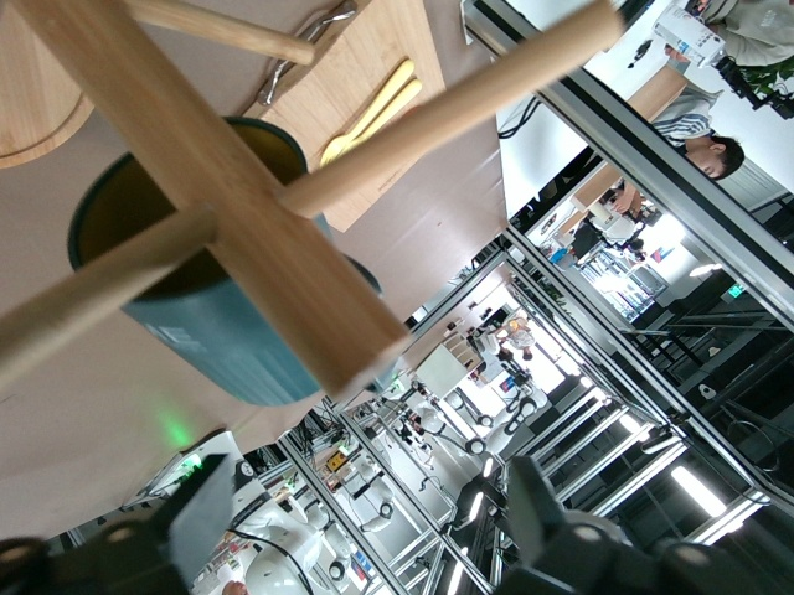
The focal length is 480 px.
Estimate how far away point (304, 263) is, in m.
0.109
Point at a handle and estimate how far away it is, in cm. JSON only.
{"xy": [398, 79], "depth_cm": 51.8}
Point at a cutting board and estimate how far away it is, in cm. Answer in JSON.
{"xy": [324, 104], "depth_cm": 47.6}
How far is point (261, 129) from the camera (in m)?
0.154
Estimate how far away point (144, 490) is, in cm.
113.4
